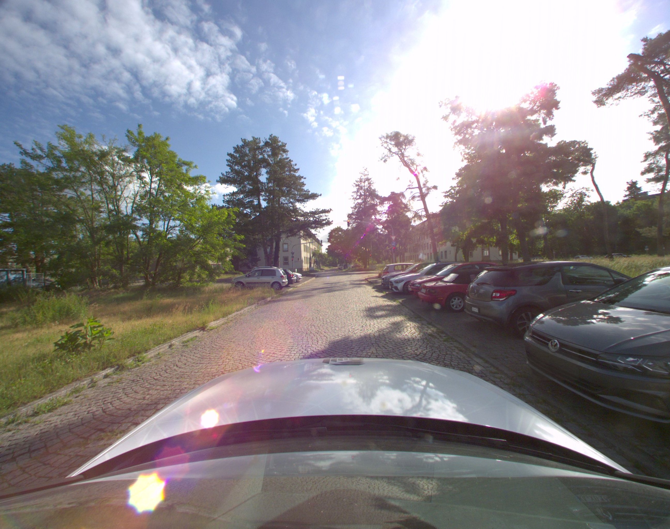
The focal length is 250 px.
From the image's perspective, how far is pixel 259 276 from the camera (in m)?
16.9

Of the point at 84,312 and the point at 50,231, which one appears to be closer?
the point at 84,312

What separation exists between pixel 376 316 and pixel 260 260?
5876 centimetres

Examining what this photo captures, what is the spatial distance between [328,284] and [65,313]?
14285 millimetres

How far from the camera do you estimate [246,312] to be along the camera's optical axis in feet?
30.3

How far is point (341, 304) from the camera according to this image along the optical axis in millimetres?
9635

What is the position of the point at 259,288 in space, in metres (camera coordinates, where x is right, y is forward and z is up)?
(-4.54, 14.26, -1.42)

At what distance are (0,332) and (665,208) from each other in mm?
66272

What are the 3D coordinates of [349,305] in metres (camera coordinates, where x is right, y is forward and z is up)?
(0.36, 9.30, -1.55)

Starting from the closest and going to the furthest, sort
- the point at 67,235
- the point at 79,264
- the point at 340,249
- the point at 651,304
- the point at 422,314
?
the point at 651,304
the point at 422,314
the point at 67,235
the point at 79,264
the point at 340,249

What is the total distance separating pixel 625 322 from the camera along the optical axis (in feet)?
8.19

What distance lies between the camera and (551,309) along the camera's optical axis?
3.37m

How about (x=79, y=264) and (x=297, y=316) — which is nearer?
(x=297, y=316)

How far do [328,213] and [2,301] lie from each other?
1257 inches

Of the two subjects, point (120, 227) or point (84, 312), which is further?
point (120, 227)

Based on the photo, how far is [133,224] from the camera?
1447 cm

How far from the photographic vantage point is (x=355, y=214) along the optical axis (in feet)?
202

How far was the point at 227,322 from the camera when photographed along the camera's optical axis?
25.1 feet

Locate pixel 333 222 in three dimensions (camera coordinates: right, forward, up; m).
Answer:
(-0.91, 36.57, 5.89)

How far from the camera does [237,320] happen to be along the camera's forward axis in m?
7.88

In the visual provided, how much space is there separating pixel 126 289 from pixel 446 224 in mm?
20750

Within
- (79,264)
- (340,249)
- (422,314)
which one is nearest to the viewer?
(422,314)

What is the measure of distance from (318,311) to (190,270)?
13.5 meters
